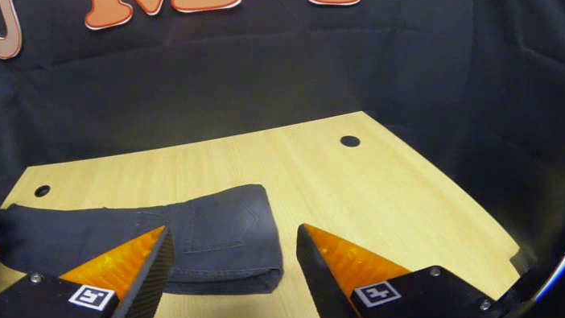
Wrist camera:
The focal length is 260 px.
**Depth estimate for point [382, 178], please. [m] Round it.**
Roughly 0.55 metres from the viewpoint.

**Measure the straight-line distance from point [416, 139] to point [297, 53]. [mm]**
592 millimetres or so.

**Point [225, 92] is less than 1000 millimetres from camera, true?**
yes

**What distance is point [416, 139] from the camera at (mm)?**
Point [416, 139] sits about 878 millimetres away.

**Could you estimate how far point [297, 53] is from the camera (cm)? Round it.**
Point [297, 53] sits about 58 centimetres away.

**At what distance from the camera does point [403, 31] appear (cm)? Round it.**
I'd say 62 centimetres.

